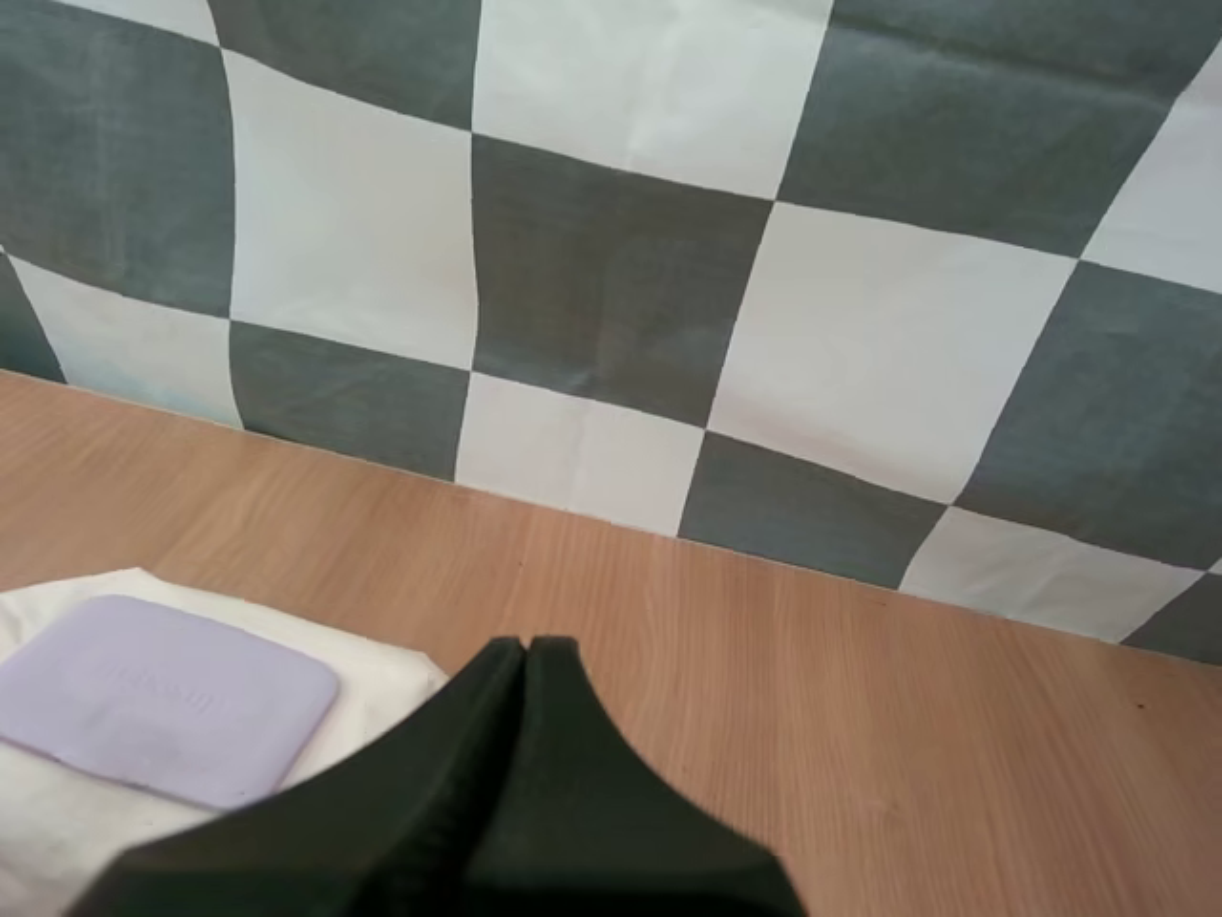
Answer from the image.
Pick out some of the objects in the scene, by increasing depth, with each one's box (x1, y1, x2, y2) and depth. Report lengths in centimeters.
- white cloth: [0, 569, 445, 917], 23.2 cm
- purple soap bar: [0, 596, 338, 808], 26.0 cm
- checkered fabric: [0, 0, 1222, 663], 38.9 cm

